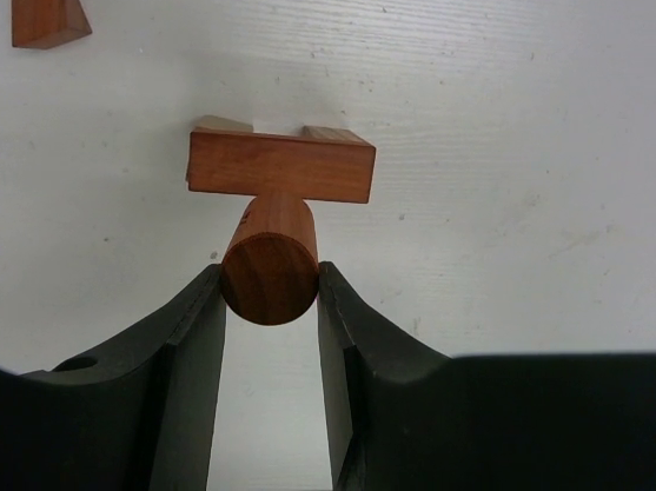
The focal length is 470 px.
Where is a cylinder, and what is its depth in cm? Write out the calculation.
Pixel: (269, 267)
Endpoints: (224, 258), (317, 258)
Size in pixels = 317 − 224 = 93 px
Actual size ≈ 2.7 cm
Distance from the camera = focal length × actual size / size in pixels = 470 × 2.7 / 93 = 13.6 cm
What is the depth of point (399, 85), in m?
0.290
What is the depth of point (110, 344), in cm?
8.5
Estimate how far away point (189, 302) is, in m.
0.108
